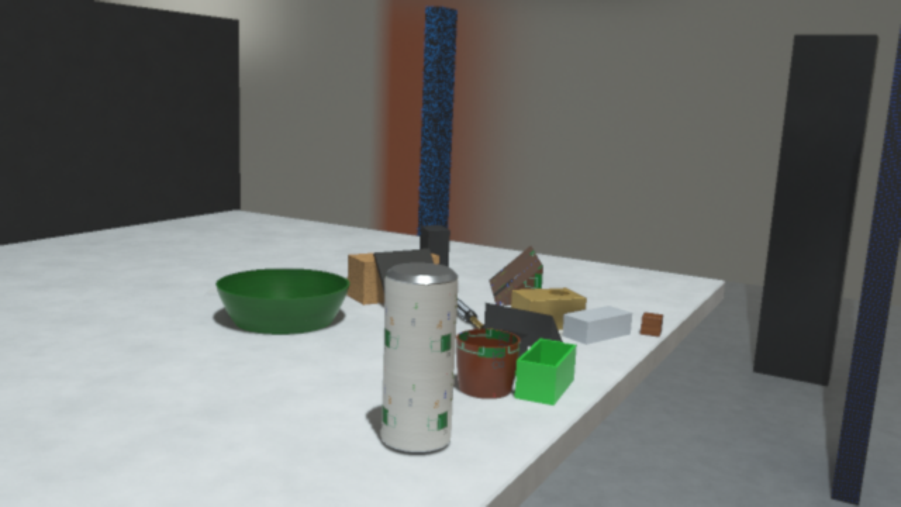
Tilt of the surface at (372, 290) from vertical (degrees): 0
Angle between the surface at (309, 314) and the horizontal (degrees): 65
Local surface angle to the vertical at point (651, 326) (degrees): 1
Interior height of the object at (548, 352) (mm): 33
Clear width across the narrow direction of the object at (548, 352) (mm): 31
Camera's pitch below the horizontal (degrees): 11
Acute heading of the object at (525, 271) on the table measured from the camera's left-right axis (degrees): 89
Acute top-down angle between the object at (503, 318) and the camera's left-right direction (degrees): 32
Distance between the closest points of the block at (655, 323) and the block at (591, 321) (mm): 10
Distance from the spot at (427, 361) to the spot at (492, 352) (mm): 128
